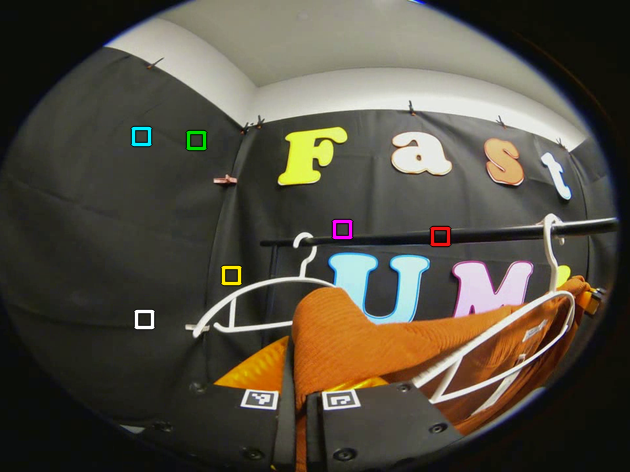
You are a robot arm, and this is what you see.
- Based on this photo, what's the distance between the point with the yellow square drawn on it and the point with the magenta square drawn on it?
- 50.3 cm
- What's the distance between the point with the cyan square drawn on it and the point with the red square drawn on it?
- 90.5 cm
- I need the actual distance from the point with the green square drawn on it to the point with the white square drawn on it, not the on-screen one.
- 85.6 cm
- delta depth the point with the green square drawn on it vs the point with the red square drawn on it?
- 52.4 cm
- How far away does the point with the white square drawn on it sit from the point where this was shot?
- 48.1 cm
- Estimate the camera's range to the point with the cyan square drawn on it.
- 47.4 cm
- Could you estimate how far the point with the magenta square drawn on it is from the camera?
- 72.2 cm
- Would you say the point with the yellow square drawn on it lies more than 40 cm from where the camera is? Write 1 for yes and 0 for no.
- 1
